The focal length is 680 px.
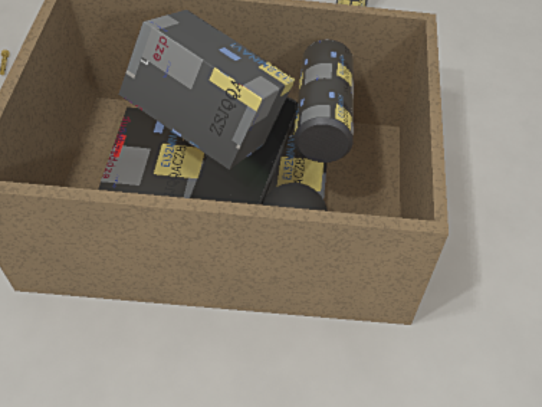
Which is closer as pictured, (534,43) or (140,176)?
(140,176)

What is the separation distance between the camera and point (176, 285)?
64.1 cm

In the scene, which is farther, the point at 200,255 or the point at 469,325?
the point at 469,325

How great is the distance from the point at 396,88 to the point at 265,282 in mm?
275

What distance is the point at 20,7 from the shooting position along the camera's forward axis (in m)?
0.907

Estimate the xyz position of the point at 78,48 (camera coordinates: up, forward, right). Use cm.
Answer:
(16.5, 73.8, -20.4)

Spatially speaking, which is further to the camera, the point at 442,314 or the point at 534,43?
the point at 534,43

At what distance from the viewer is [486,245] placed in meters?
0.713

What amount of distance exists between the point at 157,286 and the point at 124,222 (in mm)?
110

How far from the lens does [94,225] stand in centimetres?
56.6

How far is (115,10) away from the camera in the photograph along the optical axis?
0.702m

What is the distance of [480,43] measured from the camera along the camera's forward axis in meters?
0.887

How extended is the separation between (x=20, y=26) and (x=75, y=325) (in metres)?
0.427

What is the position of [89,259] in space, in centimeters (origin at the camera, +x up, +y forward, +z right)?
(-4.8, 61.6, -15.6)

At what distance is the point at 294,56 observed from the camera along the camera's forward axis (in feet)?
2.378

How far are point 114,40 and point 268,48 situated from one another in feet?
0.541

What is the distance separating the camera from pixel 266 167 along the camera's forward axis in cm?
65.6
